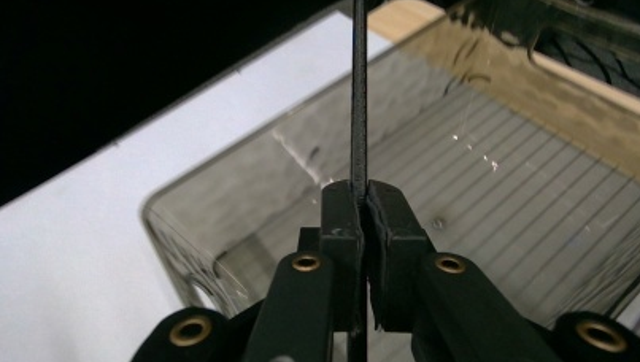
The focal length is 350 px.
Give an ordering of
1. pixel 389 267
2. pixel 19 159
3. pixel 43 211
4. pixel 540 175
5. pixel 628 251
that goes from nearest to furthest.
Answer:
pixel 389 267 < pixel 628 251 < pixel 540 175 < pixel 43 211 < pixel 19 159

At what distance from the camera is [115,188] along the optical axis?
0.877 feet

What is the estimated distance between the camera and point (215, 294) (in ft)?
0.573

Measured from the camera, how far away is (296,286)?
63 millimetres

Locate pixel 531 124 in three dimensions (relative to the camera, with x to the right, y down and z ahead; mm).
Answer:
(151, -40, 244)

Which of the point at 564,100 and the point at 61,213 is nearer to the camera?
the point at 564,100

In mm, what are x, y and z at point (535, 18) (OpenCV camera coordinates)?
(138, -104, 218)

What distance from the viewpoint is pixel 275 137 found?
18.8 centimetres

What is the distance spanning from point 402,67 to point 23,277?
29.0 centimetres

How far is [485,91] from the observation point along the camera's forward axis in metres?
0.267

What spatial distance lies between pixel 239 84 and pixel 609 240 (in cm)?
29.2

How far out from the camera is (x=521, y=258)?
0.638 feet

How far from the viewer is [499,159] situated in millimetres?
232

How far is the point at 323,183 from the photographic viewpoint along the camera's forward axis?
0.794 feet

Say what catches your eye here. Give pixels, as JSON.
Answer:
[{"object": "thin black chopstick", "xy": [358, 88]}]

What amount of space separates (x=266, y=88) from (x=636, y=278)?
0.271m

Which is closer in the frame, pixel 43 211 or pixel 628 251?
pixel 628 251

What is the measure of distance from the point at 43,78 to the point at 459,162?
0.375 m
